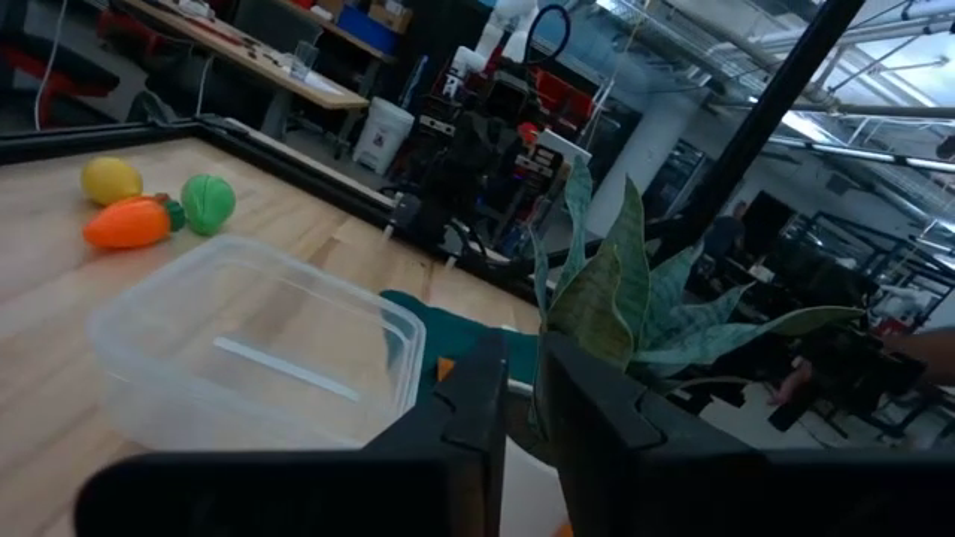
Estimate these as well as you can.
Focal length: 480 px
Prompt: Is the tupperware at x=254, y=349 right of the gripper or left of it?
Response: left

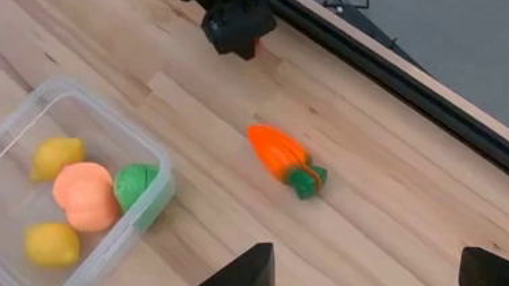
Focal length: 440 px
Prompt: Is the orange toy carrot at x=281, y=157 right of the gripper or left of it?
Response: left

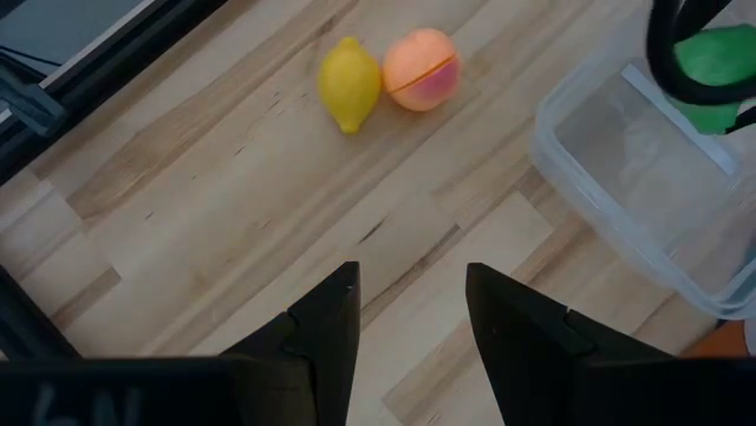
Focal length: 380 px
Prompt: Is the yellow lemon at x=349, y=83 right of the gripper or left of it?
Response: left

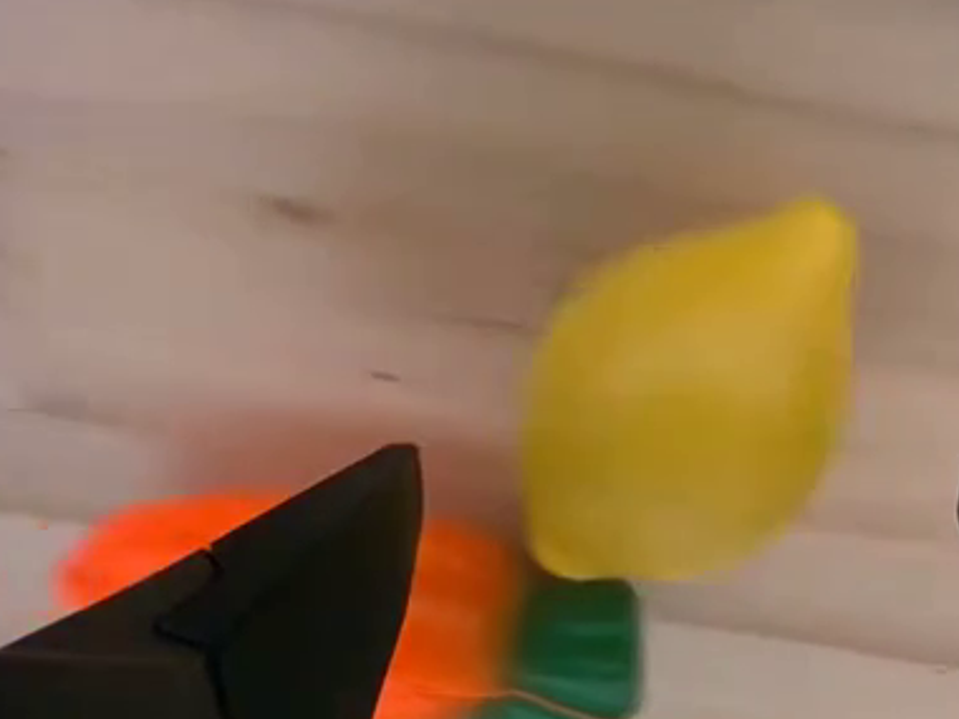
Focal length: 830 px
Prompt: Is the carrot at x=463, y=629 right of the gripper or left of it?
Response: left

